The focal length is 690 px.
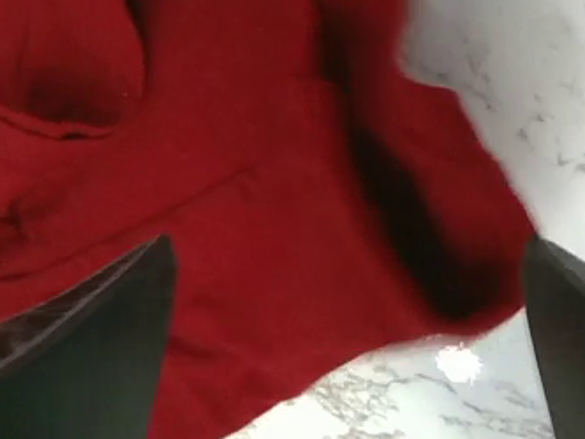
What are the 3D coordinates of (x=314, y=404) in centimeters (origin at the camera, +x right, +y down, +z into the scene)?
(1.0, 8.0, 30.8)

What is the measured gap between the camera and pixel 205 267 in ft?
0.963

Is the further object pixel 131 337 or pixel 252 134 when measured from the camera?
pixel 252 134

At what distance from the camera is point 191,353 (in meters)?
0.313

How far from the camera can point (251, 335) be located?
299mm

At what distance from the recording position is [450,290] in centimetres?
25.9

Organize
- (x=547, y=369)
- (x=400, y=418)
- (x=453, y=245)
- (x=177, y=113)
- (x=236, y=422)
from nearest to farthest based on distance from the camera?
(x=547, y=369) < (x=453, y=245) < (x=177, y=113) < (x=400, y=418) < (x=236, y=422)

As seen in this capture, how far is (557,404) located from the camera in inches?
4.91

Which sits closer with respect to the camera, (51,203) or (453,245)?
(453,245)

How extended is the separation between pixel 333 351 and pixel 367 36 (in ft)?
0.425

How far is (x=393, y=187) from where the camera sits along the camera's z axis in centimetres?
25.4

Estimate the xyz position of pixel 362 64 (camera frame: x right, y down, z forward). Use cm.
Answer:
(2.5, -5.6, 24.3)

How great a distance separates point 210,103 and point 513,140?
11.5 centimetres

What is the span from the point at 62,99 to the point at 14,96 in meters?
0.025

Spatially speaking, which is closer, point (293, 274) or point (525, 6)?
point (525, 6)

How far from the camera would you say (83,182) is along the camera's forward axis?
0.972 feet

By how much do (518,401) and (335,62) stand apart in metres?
0.152

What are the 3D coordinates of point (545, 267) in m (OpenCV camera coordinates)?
(0.048, 0.009, 0.128)

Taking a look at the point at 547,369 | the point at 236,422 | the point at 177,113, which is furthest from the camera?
the point at 236,422

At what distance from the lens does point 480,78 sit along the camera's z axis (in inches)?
9.24

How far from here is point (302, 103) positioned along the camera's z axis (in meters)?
0.255

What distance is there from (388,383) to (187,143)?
0.129 meters

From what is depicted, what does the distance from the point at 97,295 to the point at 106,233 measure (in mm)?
197
